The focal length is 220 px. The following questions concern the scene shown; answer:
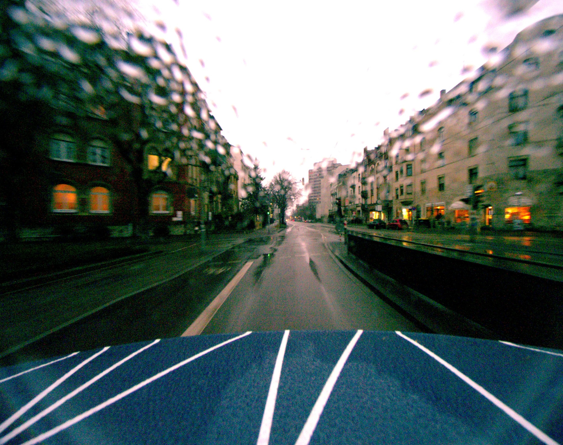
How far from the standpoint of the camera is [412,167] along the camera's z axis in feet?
117

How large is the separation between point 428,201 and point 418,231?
9.77 meters

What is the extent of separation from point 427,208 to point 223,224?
3013 cm

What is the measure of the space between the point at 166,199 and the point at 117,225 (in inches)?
177

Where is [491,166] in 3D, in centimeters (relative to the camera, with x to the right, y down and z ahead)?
(2233, -592, 2221)

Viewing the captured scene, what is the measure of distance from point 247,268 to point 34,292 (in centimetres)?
517

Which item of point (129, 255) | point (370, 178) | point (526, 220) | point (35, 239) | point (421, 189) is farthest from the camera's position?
point (370, 178)

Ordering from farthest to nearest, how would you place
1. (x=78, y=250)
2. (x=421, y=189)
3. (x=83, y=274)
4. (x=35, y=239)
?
(x=421, y=189) > (x=35, y=239) > (x=78, y=250) > (x=83, y=274)

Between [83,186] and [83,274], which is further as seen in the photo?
[83,186]

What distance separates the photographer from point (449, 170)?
91.7ft

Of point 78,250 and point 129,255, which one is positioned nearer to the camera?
point 78,250

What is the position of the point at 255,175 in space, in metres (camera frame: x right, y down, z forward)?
(-4.63, -8.36, 39.05)

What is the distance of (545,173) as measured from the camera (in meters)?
19.8

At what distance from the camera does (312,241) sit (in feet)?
51.6

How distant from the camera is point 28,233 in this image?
16035 millimetres

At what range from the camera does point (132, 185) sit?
64.5 ft

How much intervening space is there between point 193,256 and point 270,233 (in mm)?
15149

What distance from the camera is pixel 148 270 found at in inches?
303

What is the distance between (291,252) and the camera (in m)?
11.0

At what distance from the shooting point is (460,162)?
26.3 m

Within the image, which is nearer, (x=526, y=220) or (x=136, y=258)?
(x=136, y=258)

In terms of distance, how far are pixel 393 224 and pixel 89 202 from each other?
34802mm

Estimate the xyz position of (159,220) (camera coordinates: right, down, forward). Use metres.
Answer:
(-11.42, -0.16, 20.69)
